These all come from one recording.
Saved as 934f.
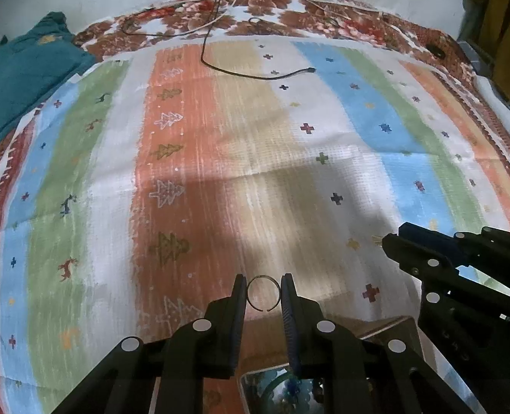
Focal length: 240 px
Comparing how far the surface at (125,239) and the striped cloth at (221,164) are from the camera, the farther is the striped cloth at (221,164).
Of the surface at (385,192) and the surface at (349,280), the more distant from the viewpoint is the surface at (385,192).
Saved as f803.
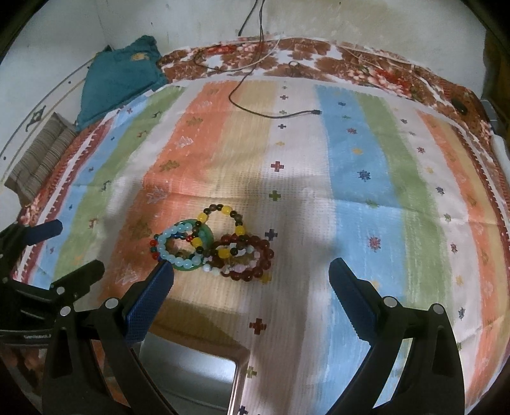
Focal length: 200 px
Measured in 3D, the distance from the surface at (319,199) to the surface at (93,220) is 40 centimeters.
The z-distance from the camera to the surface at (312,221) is 24 centimeters.
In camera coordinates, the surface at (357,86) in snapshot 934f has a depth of 39 centimeters.
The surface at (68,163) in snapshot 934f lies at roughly 27 centimeters from the camera.
